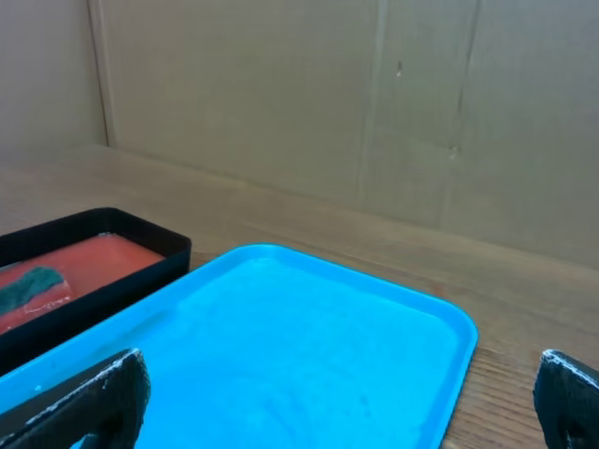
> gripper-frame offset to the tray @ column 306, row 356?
30mm left, 182mm down, 202mm forward.
